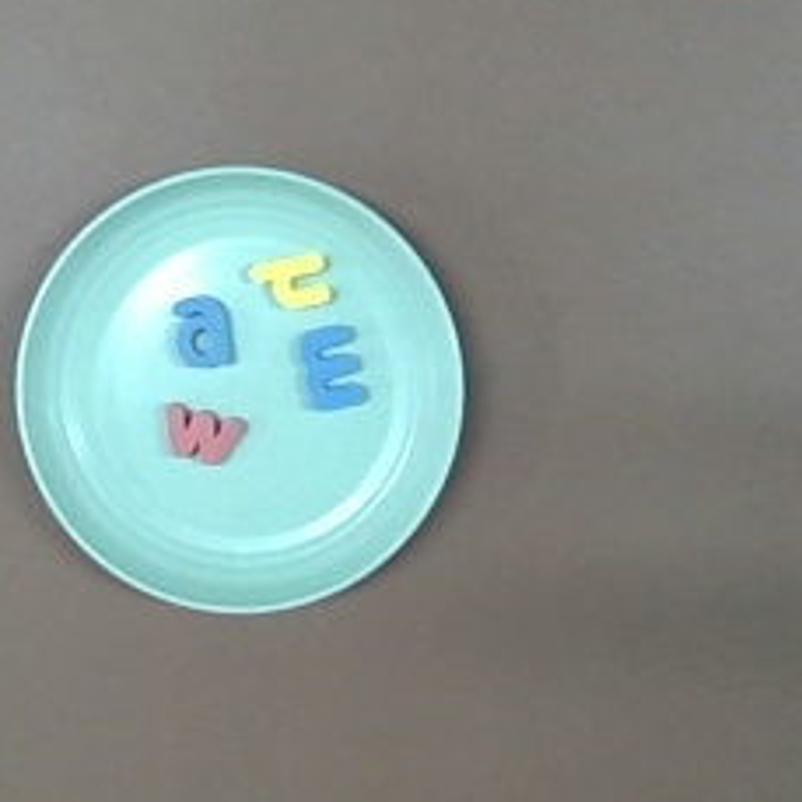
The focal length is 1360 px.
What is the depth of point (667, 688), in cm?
63.3
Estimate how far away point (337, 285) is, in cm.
61.8
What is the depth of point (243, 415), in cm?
62.6
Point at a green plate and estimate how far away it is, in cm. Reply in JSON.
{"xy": [236, 369], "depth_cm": 62.4}
